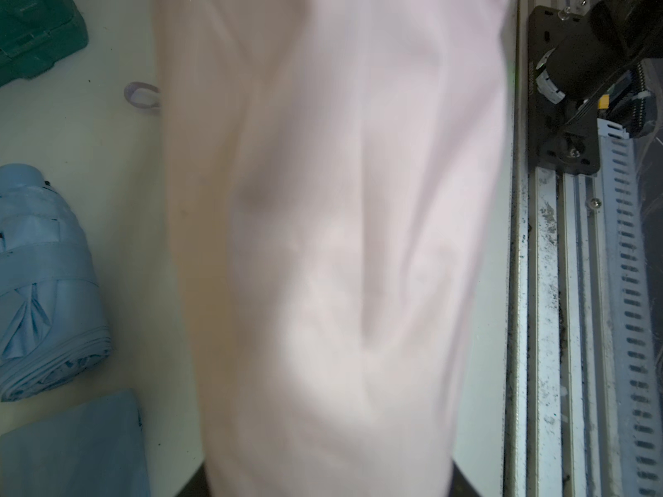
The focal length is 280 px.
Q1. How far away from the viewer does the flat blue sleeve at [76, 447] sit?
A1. Its depth is about 173 mm.

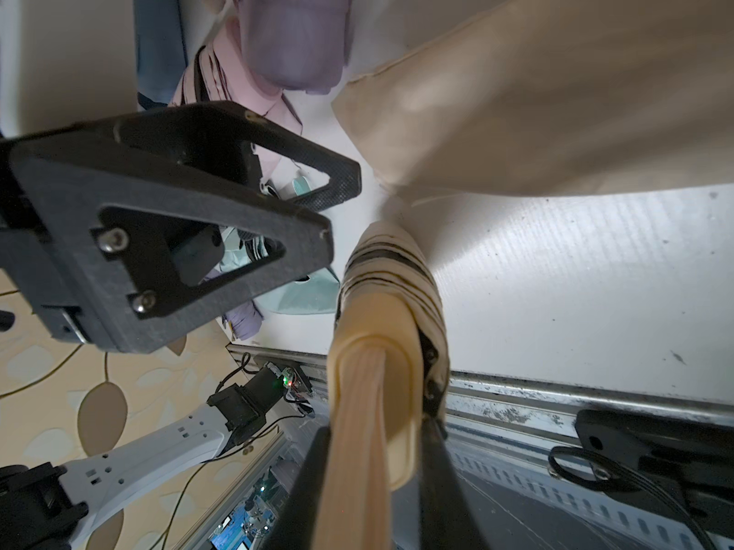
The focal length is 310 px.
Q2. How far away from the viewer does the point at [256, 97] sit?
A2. Its depth is about 220 mm.

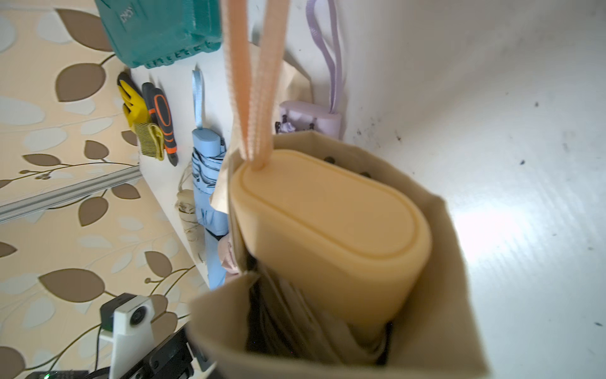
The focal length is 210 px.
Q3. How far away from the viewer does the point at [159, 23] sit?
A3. Its depth is about 187 mm.

